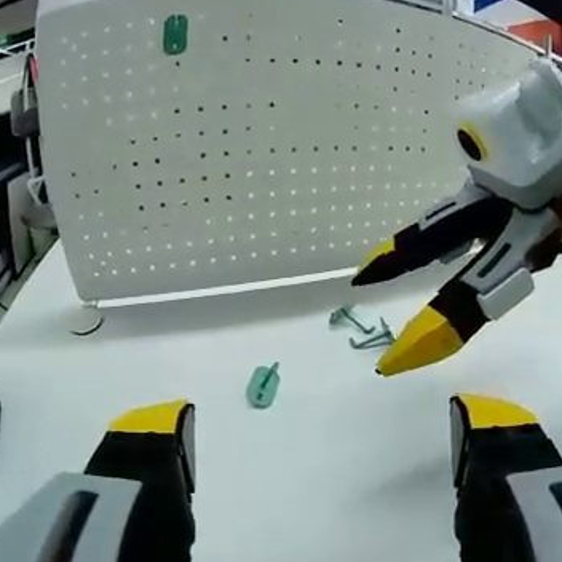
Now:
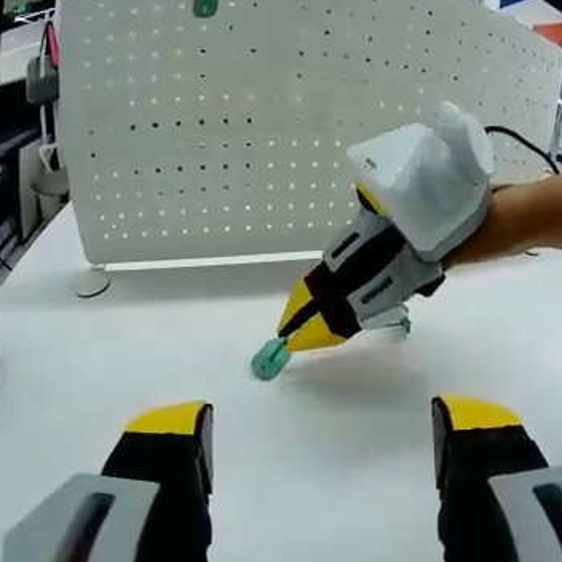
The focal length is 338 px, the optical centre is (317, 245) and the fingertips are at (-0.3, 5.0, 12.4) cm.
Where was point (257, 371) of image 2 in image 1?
[254, 399]
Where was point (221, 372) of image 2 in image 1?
[217, 402]
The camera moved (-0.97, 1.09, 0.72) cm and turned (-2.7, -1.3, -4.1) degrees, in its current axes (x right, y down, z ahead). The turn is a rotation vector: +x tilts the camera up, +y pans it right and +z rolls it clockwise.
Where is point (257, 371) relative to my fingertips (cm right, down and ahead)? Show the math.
Same point in image 1: (254, 399)
Lens distortion: too large to triangulate
Estimated depth: about 26.8 cm
Right of the camera: about -5.0 cm
Down from the camera: about 10.5 cm
Offset = (right, down, depth) - fingertips = (-5.0, 10.5, 26.8) - (-0.3, 5.0, 12.4) = (-4.7, 5.5, 14.4) cm
Between the fingers? no
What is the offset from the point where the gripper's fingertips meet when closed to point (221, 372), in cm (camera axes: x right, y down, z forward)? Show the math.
Same point in image 1: (217, 402)
Lens distortion: too large to triangulate
Estimated depth: about 26.9 cm
Right of the camera: about -8.3 cm
Down from the camera: about 10.9 cm
Offset = (right, down, depth) - fingertips = (-8.3, 10.9, 26.9) - (-0.3, 5.0, 12.4) = (-8.0, 5.9, 14.5) cm
Between the fingers? no
